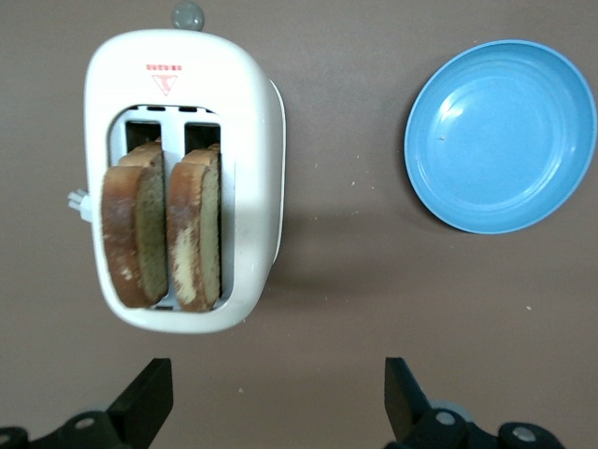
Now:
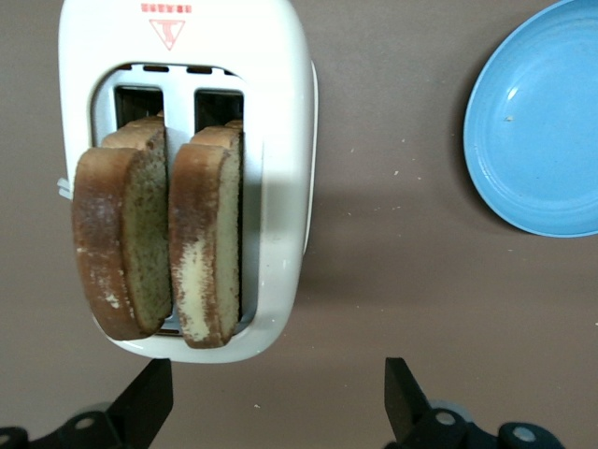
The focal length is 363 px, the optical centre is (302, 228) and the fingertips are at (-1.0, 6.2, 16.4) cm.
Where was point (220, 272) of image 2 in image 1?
[204, 253]
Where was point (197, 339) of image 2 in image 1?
[187, 302]
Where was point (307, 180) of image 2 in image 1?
[274, 190]
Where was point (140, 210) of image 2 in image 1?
[145, 210]
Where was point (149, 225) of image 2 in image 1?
[151, 222]
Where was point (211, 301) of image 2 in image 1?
[197, 271]
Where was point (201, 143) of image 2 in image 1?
[189, 162]
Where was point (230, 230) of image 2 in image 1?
[211, 225]
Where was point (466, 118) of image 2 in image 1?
[406, 137]
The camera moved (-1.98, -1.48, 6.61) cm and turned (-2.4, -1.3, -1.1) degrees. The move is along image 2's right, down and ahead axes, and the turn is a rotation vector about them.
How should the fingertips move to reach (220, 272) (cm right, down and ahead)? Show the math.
Match in image 1: (204, 253)
Lens distortion: small
Corrected for the turn = (204, 253) rotated by (2.4, 1.3, 1.1) degrees = (213, 236)
Parallax in y = 236 - 272 = -36 px
Pixels from centre = 236 - 228 = 8 px
Depth = (focal length · move down - pixels from centre · move ahead) / parallax = (363 · (-1.48) - 8 · 6.61) / (-36) = (-537.24 - 52.88) / (-36) = -590.12 / (-36) = 16.4 cm
Right of the camera = (x - centre x) · depth / focal length = (220 - 302) · 16.4 / 363 = -3.7 cm
Down from the camera = (y - centre y) · depth / focal length = (272 - 228) · 16.4 / 363 = 2.0 cm
From the fingertips = (right, down, depth) - fingertips = (-3.7, 2.0, 16.4) - (-1.0, 6.2, 16.4) = (-2.7, -4.2, 0.0) cm
Would closing now pinch that exact spot? no
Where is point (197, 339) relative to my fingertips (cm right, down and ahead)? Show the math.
Match in image 1: (187, 302)
Lens distortion: small
Corrected for the turn = (187, 302) rotated by (2.4, 1.3, 1.1) degrees = (196, 284)
Parallax in y = 284 - 339 = -55 px
Pixels from centre = 284 - 228 = 56 px
Depth = (focal length · move down - pixels from centre · move ahead) / parallax = (363 · (-1.48) - 56 · 6.61) / (-55) = (-537.24 - 370.16) / (-55) = -907.4 / (-55) = 16.5 cm
Right of the camera = (x - centre x) · depth / focal length = (197 - 302) · 16.5 / 363 = -4.8 cm
Down from the camera = (y - centre y) · depth / focal length = (339 - 228) · 16.5 / 363 = 5.0 cm
From the fingertips = (right, down, depth) - fingertips = (-4.8, 5.0, 16.5) - (-1.0, 6.2, 16.4) = (-3.8, -1.2, 0.1) cm
Would closing now pinch that exact spot? maybe
